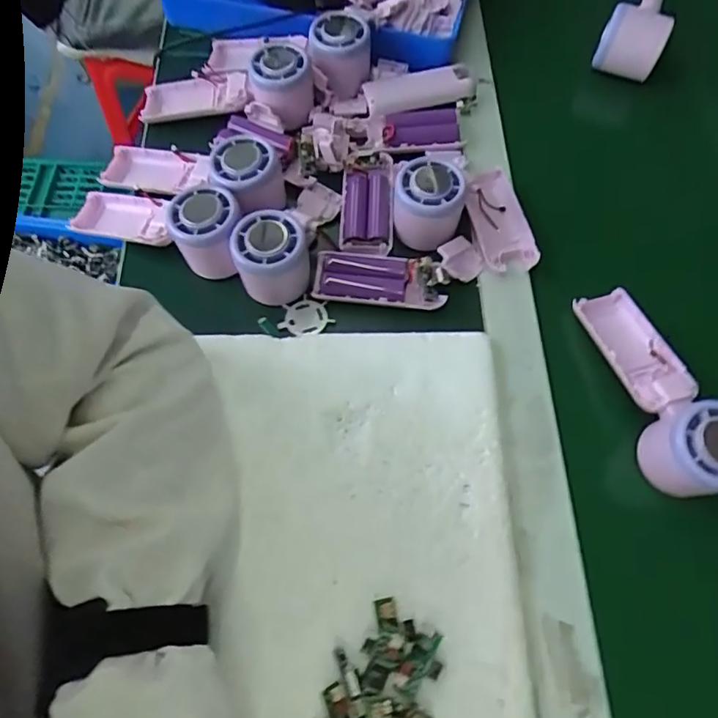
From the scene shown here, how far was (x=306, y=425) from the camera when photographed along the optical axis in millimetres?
384

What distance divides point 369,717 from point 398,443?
0.527 ft

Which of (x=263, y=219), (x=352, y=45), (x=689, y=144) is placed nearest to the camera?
(x=263, y=219)

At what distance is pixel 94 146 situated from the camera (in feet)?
4.907

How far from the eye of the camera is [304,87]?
47.2 centimetres

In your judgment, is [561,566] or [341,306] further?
[341,306]

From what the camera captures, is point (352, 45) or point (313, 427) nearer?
point (313, 427)

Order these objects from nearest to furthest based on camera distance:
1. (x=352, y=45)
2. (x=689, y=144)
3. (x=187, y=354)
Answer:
(x=187, y=354) < (x=352, y=45) < (x=689, y=144)

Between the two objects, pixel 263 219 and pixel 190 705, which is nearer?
pixel 190 705

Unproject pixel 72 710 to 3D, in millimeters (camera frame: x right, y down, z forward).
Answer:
(-136, 166, 260)

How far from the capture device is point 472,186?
0.450m

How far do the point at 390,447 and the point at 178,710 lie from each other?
0.627ft

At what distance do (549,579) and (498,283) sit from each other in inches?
8.84

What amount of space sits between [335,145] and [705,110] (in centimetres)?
57.5

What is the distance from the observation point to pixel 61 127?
1.496 meters

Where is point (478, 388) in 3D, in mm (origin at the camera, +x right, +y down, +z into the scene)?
(86, 21, 395)

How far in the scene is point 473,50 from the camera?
51.6 cm

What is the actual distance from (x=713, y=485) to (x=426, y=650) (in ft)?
0.667

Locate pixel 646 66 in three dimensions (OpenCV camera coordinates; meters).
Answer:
(0.310, -0.316, 0.592)

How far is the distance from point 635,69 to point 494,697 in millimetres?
626

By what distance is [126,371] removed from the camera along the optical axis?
328 mm

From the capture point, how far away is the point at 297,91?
0.468 meters

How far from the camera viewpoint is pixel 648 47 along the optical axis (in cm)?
55.6
